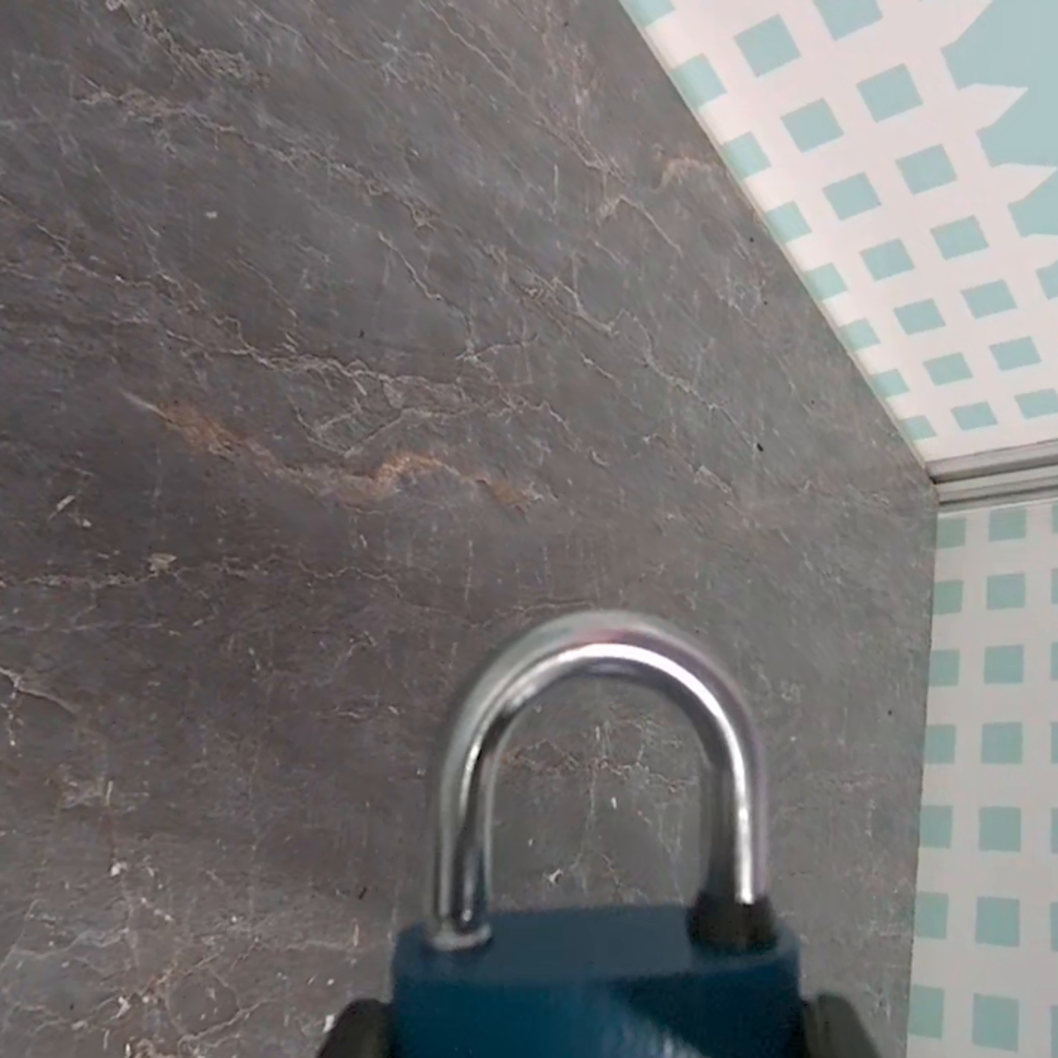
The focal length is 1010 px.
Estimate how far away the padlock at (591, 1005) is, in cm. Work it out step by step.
Real size ≈ 3.5 cm
Opposite edges: (392, 1005), (799, 1005)
Size in the image = 799 − 392 = 407 px
Depth = focal length × real size ÷ size in the image = 1010 × 3.5 ÷ 407 = 8.7 cm
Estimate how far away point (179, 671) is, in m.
0.29
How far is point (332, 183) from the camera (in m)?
0.36
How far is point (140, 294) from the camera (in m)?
0.30
